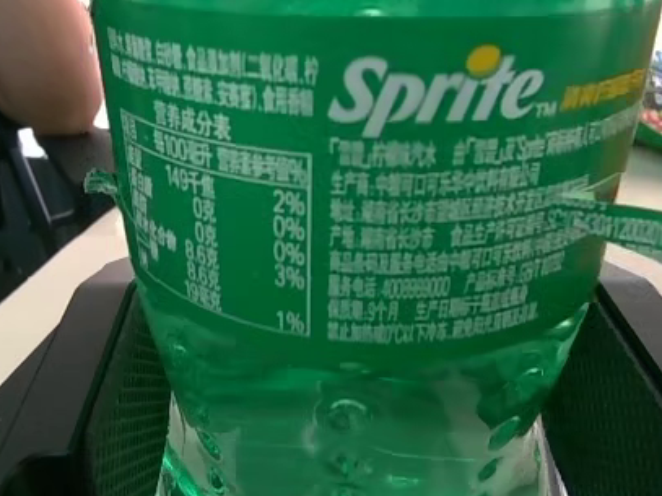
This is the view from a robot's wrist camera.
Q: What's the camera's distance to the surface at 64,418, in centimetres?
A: About 6 cm.
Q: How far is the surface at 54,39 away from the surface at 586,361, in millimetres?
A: Around 567 mm, point to point.
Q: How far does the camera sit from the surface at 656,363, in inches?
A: The camera is 3 in from the surface at 656,363.
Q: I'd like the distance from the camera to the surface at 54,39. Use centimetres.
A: It's about 54 cm away.
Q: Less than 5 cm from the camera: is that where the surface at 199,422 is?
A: Nope.
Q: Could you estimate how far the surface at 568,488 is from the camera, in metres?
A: Its depth is about 0.08 m.
